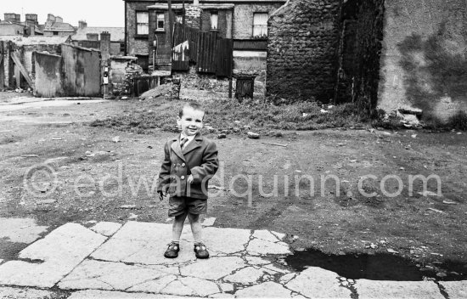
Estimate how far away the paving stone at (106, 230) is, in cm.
343.2
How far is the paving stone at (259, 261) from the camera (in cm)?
285.6
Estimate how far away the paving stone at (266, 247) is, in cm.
309.0
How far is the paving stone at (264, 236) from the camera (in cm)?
332.6
